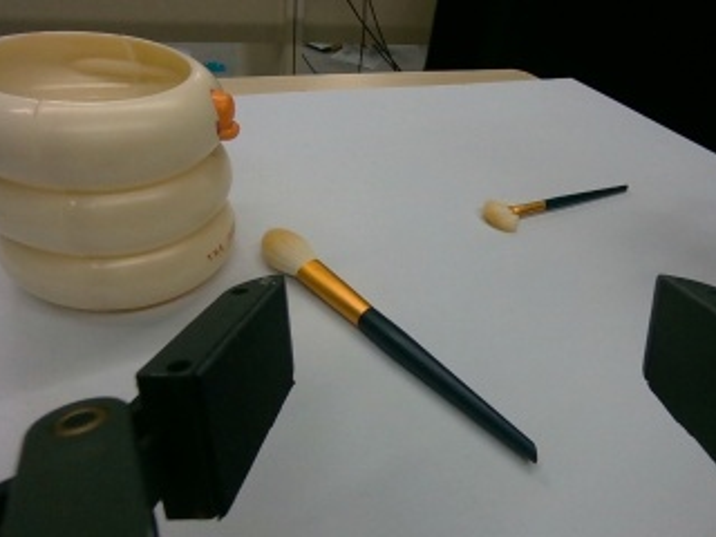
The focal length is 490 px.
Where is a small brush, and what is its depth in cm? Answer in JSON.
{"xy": [500, 213], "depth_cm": 34.8}
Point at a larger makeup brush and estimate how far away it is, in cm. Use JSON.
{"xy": [289, 256], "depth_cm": 26.3}
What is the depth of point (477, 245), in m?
0.330
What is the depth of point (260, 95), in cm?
45.2
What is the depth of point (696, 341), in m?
0.085
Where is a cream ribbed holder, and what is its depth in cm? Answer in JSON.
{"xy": [95, 115], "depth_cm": 17.4}
